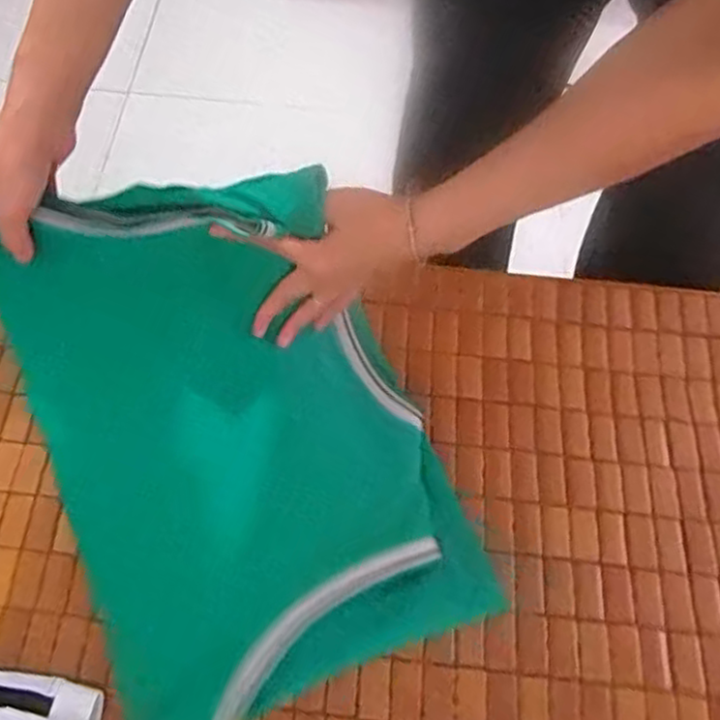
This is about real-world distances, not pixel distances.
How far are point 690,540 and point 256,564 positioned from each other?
323 mm

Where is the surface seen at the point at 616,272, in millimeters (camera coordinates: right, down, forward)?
(283, -99, 794)

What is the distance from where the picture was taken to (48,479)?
53.3 cm

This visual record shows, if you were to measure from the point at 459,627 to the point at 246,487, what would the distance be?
0.179 metres

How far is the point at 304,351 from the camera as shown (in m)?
0.577

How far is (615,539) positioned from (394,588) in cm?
17.4

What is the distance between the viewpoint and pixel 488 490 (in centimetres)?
56.1

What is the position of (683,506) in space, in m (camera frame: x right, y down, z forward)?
(0.245, 0.109, 0.570)

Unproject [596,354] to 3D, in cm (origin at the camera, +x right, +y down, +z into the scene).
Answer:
(20.0, -0.7, 61.7)

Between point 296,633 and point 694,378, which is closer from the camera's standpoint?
point 296,633

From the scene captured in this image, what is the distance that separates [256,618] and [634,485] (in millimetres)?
305

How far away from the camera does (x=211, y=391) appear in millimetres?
545

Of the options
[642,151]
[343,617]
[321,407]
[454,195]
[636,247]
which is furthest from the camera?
[636,247]

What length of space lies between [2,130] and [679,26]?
0.404 m

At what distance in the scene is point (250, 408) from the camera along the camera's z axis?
552 millimetres

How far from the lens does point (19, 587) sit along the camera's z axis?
500mm

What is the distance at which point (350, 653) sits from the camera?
50.3cm

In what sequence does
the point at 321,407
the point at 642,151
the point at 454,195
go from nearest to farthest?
the point at 642,151 < the point at 454,195 < the point at 321,407

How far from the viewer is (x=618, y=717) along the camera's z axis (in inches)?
20.11

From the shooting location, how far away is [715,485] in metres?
0.579

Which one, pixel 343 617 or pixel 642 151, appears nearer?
pixel 642 151

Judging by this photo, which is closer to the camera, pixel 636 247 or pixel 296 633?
pixel 296 633

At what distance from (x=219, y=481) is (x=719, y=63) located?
40.9 centimetres
